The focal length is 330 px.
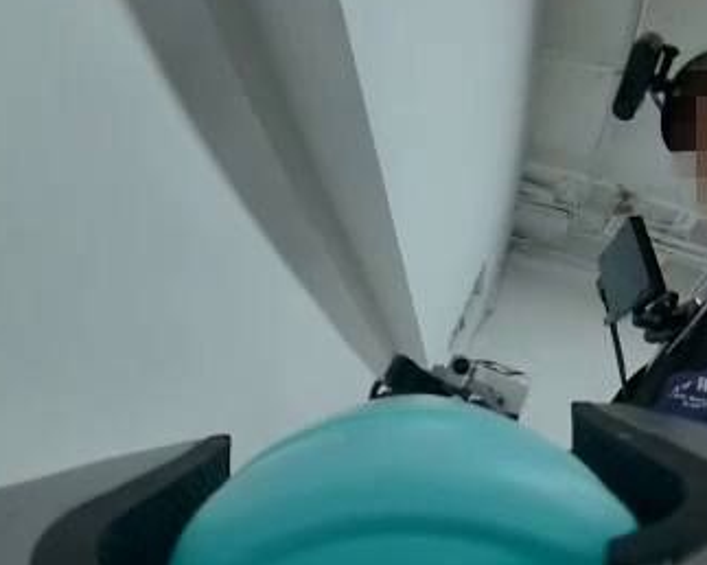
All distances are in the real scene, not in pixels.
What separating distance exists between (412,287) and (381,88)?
52.7 cm

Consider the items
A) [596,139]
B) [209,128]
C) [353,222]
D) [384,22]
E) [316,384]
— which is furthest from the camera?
[596,139]

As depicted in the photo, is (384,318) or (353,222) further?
(384,318)

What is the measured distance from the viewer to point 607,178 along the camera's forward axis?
180.4cm

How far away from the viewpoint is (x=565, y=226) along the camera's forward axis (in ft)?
7.580

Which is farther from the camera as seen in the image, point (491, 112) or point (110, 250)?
point (491, 112)

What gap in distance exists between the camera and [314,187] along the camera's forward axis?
2.127 ft

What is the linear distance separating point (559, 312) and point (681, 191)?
136.0 cm

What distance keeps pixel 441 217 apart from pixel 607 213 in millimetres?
2003

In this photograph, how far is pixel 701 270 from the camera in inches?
73.51

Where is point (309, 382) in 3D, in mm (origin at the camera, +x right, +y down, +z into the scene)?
(-123, 276, 907)

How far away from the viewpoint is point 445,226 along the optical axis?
3.007ft

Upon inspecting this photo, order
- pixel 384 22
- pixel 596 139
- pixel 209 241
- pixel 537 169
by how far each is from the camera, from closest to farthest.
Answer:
pixel 384 22 → pixel 209 241 → pixel 596 139 → pixel 537 169

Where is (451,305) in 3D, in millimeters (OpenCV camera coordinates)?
(424, 104, 1383)

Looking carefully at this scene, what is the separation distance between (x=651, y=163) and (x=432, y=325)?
2.047 meters

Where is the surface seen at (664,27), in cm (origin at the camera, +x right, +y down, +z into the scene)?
(162.3, -134.7, 97.8)

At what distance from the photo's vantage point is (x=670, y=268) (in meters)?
2.182

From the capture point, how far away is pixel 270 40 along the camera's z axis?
0.405 m

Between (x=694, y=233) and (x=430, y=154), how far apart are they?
261.5 cm

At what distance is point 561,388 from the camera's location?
2.142 meters

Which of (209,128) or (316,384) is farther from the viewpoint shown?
(316,384)

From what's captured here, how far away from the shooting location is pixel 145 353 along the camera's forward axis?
46.0cm

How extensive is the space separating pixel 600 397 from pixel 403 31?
269.1 centimetres
